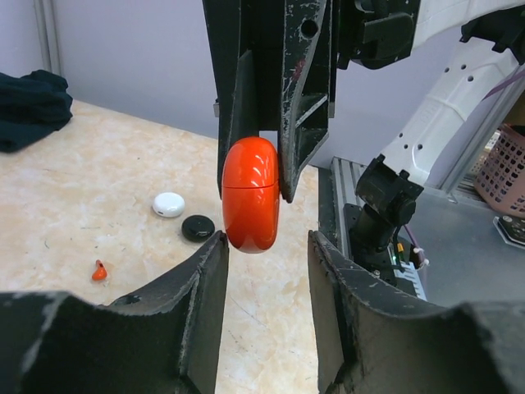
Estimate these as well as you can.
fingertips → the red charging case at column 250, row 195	40 millimeters.
